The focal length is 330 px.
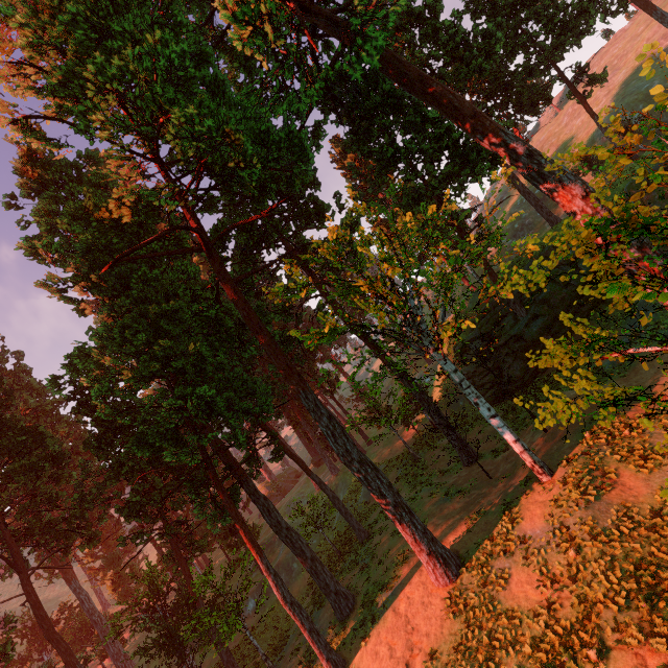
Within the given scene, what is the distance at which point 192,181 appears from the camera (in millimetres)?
17172

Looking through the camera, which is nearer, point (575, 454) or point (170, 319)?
point (575, 454)

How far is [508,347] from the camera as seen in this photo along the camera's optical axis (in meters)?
27.9

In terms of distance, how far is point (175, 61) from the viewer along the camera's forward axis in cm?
1286

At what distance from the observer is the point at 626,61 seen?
162 feet

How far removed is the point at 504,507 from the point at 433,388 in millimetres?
24515

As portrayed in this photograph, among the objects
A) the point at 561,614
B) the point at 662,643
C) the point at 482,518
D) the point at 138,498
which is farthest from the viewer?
the point at 138,498

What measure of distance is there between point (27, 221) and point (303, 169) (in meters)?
18.6

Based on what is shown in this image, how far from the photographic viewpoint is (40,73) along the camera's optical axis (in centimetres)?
1809

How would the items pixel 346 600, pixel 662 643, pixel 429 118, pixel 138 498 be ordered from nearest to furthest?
pixel 662 643 → pixel 346 600 → pixel 138 498 → pixel 429 118

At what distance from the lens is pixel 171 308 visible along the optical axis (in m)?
17.3

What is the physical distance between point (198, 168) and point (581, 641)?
846 inches

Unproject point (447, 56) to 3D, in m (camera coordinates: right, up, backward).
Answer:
(10.46, 25.60, -30.86)

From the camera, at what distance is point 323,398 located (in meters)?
64.9

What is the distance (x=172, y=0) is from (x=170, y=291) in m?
13.2

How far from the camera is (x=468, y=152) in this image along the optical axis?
23156 mm

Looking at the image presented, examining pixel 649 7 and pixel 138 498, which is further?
pixel 649 7

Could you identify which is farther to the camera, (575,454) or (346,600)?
(346,600)

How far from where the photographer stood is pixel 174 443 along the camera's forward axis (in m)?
19.5

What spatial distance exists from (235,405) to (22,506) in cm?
1844

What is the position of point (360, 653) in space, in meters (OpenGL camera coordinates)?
(1.22, -14.72, -15.37)

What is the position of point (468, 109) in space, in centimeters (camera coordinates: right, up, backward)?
(648, 1087, -1614)

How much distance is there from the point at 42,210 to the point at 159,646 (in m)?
30.8
